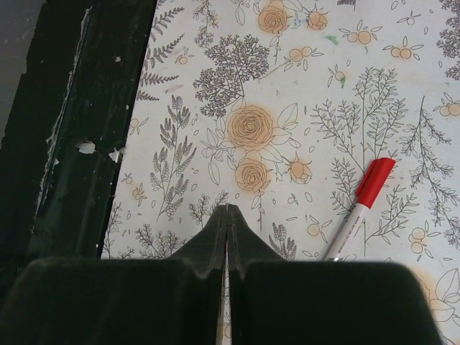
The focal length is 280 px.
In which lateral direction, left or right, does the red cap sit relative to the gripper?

right

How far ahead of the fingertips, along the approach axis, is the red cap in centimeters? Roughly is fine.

6 centimetres

